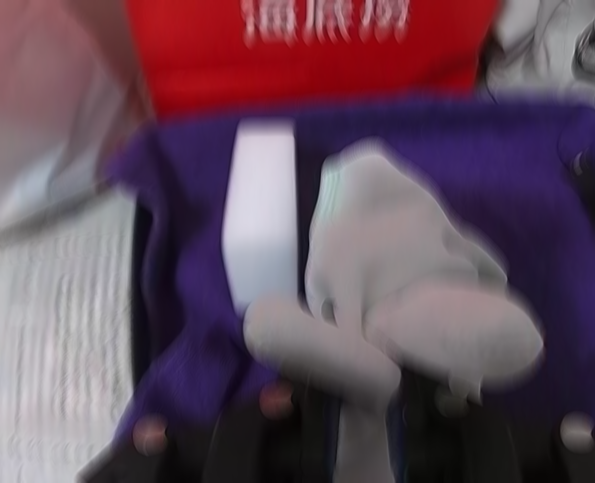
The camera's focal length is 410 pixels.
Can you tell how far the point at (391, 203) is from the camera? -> 13.3 cm.
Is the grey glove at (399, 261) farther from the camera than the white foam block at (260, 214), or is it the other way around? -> The white foam block.
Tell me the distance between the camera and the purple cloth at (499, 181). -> 24.9 cm.
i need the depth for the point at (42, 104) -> 18.0 cm.
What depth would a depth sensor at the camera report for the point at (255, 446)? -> 6.9 cm.
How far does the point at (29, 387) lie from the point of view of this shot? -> 17.8 cm.
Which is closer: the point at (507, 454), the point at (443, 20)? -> The point at (507, 454).
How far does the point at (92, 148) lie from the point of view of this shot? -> 22.4 cm.
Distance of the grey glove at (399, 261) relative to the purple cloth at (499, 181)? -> 18.0 cm.
